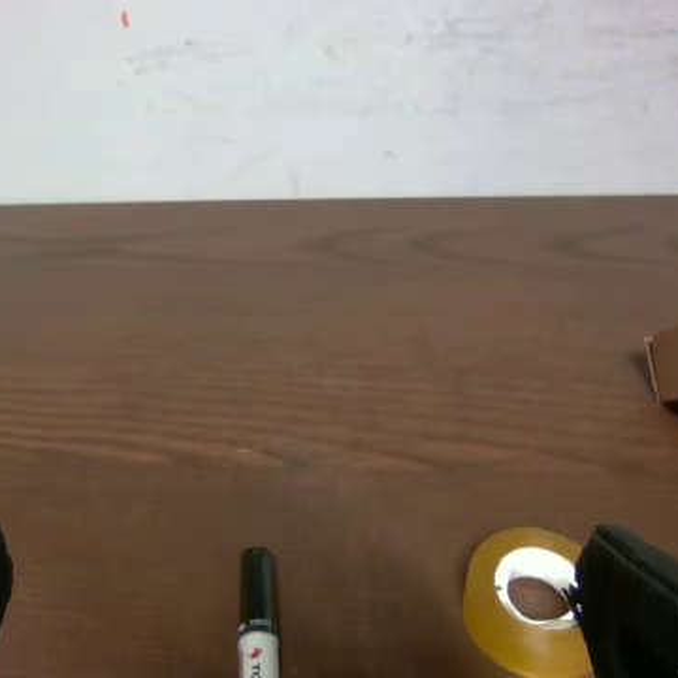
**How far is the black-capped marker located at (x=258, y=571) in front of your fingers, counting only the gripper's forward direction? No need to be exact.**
5 inches

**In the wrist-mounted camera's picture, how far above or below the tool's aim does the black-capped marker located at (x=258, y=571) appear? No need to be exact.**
down: 5 inches

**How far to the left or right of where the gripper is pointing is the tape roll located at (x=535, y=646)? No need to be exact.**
right: 4 inches

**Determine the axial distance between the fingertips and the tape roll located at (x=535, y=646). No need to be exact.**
3 inches

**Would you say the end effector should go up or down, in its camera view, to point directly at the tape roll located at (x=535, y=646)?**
down

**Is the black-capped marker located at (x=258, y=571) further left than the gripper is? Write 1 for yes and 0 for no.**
1

